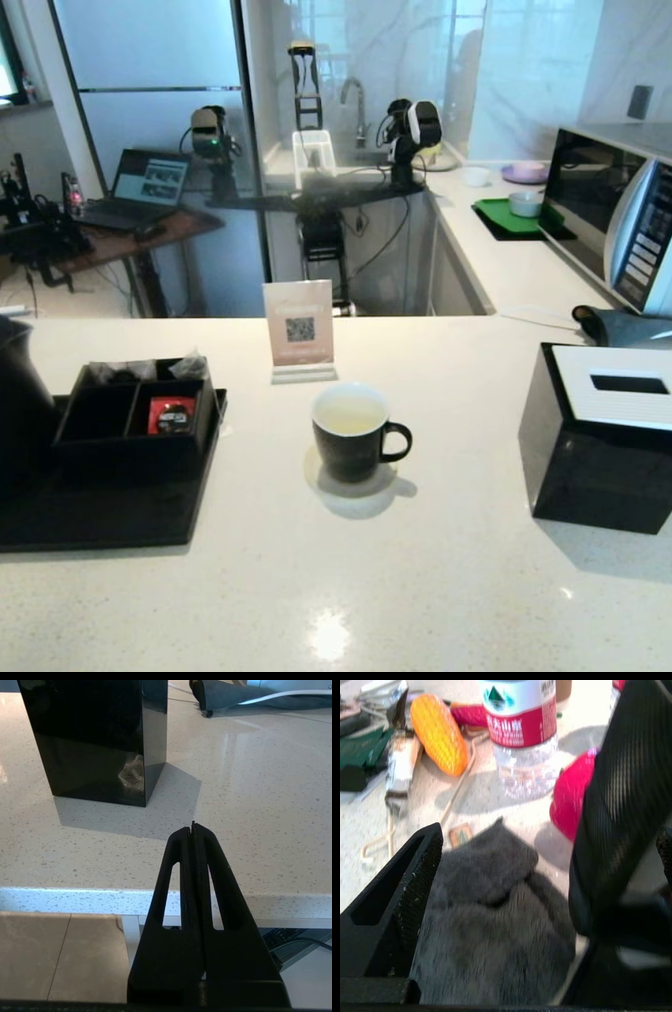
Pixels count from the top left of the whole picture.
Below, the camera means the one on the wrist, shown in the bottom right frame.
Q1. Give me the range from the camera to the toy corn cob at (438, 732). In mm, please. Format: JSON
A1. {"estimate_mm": 347}

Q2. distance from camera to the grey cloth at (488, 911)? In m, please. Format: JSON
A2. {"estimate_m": 0.188}

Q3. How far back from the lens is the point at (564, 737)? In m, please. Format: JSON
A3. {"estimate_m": 0.372}

